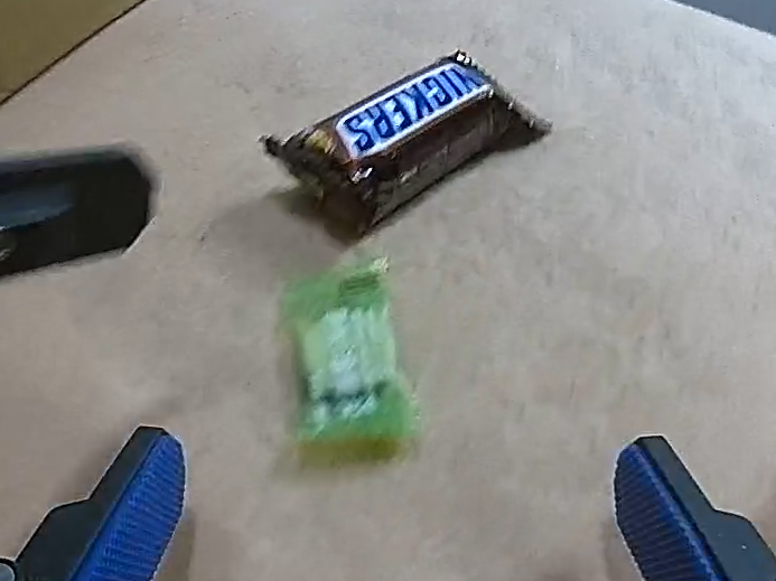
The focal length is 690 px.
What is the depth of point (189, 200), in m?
0.190
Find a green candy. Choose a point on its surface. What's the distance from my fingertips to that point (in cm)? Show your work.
Where the fingertips would meet: at (395, 453), depth ≈ 12.9 cm
Green candy: at (349, 364), depth ≈ 15.1 cm
Ahead = object depth - fingertip depth = 15.1 - 12.9 = 2.2 cm
Right of the fingertips ≈ -1.0 cm
Down from the fingertips ≈ -1.4 cm
Distance = √(ahead² + right² + down²) = √(2.2² + (-1.0)² + (-1.4)²) = 2.8 cm
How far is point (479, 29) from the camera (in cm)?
24.4
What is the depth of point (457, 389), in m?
0.148
